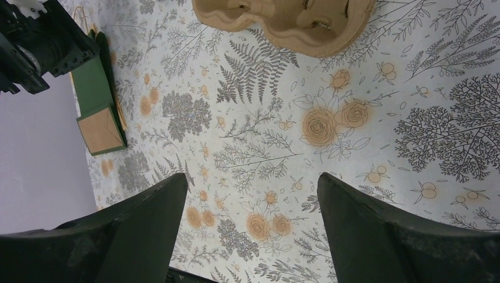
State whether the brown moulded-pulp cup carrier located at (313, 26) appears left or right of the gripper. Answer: right
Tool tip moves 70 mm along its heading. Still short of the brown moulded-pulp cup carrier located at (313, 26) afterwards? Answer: yes
